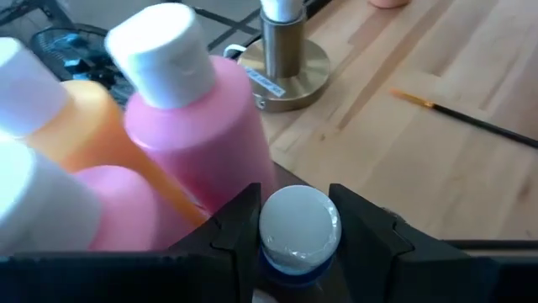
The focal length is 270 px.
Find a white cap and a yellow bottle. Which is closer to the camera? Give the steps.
White cap: pixel (155, 46), depth: about 7.1 cm
Yellow bottle: pixel (64, 117), depth: about 9.8 cm
Depths: 7.1 < 9.8
Closer to the camera: white cap
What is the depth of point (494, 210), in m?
0.191
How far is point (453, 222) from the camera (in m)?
0.191
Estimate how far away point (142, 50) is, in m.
0.071
